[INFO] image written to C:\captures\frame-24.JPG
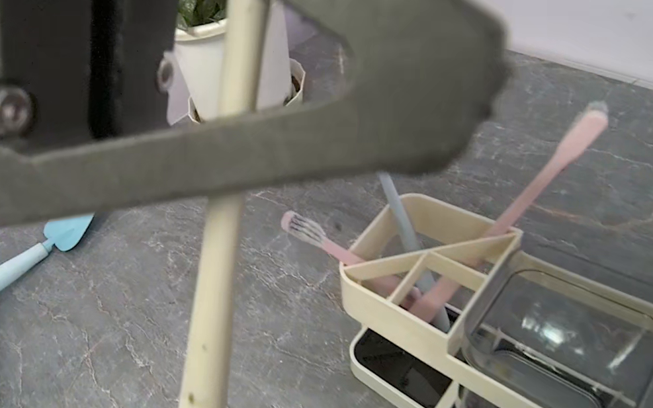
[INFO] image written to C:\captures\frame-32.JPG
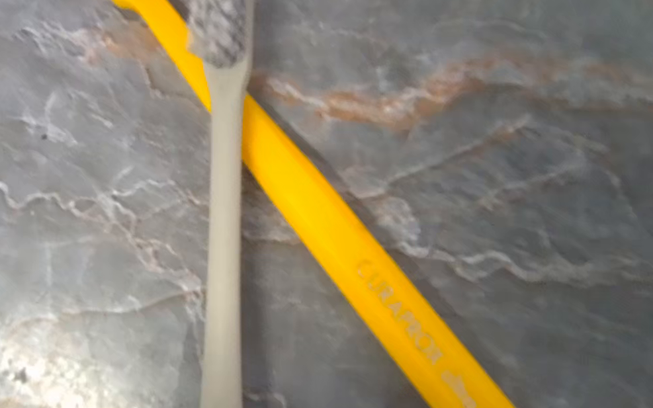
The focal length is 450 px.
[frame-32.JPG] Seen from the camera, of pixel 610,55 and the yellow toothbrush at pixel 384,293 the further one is pixel 610,55.
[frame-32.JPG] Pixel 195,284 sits 10 centimetres from the camera.
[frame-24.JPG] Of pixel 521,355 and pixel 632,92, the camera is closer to pixel 521,355.
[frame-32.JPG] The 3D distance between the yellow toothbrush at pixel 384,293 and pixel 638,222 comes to 5 centimetres.
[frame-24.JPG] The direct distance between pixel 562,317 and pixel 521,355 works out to 3 centimetres.
